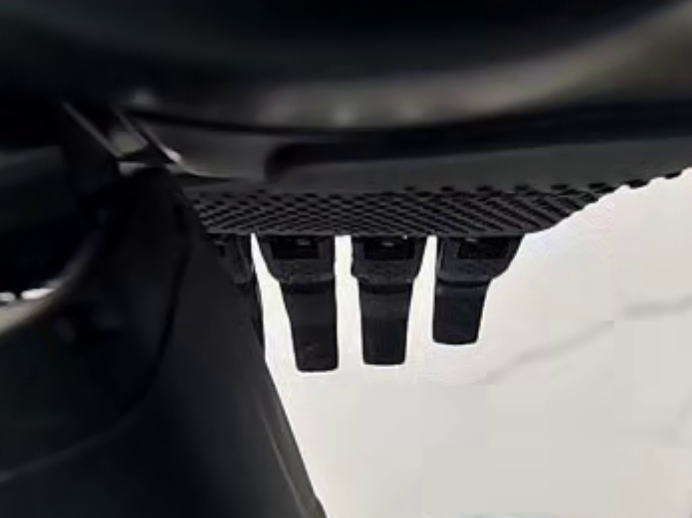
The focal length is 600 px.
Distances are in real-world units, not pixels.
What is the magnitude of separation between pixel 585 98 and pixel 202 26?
36 millimetres

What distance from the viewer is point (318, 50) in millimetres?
53

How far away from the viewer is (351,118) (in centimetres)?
5.9

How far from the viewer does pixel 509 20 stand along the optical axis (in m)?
0.05

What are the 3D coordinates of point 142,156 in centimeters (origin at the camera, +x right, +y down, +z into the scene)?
(-2.0, -1.0, 6.1)

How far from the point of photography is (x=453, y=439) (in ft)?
2.35

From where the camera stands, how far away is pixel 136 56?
0.05m

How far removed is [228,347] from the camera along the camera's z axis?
6.6 centimetres

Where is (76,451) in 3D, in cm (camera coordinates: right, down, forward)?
(-2.4, 1.7, 5.2)

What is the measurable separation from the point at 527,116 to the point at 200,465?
0.05 meters

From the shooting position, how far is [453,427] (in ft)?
2.34

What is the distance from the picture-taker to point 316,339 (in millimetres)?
197

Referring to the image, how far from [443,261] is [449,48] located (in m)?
0.11

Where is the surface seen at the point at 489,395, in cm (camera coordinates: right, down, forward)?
(17.0, 16.3, 69.6)

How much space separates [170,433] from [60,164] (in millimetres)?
26

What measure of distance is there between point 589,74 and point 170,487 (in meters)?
0.06

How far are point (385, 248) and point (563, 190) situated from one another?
0.09 meters

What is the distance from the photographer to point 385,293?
0.19 meters
